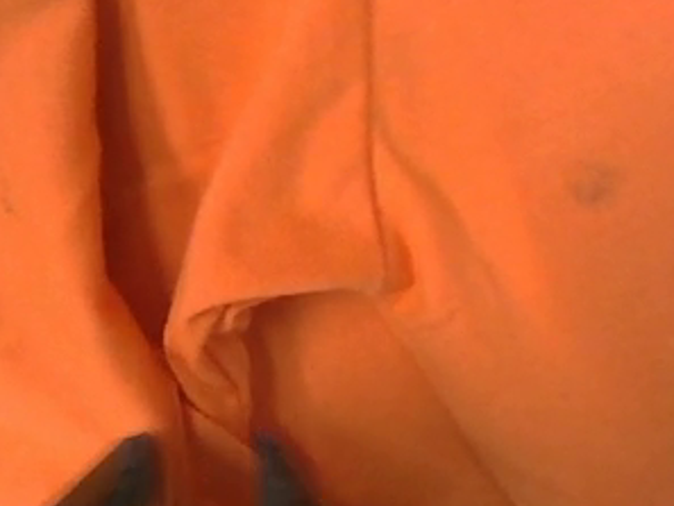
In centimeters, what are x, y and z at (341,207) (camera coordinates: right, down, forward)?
(0.0, -0.7, 14.5)

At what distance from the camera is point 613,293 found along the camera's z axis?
0.486ft

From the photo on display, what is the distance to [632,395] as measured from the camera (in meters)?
0.151

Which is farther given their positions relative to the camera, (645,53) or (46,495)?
(46,495)

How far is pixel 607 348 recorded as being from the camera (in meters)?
0.150

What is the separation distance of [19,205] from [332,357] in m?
0.062

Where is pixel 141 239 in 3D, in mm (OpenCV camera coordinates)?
(-36, -2, 160)

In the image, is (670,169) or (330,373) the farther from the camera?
(330,373)

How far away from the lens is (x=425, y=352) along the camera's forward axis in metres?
0.154

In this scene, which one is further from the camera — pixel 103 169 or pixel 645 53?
pixel 103 169

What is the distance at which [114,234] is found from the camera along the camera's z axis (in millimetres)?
161

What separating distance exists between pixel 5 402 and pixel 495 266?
0.292ft

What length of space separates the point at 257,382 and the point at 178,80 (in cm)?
5.8

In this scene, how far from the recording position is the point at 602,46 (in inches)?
5.50

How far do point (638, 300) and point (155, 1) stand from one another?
0.304 ft

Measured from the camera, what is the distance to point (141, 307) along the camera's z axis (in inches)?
6.38

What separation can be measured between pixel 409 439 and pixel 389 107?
0.061 metres

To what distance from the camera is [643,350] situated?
5.88 inches

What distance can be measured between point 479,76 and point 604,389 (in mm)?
55

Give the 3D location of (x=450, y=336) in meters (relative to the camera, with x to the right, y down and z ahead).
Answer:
(0.019, 0.014, 0.152)

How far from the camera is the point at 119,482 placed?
12.0cm
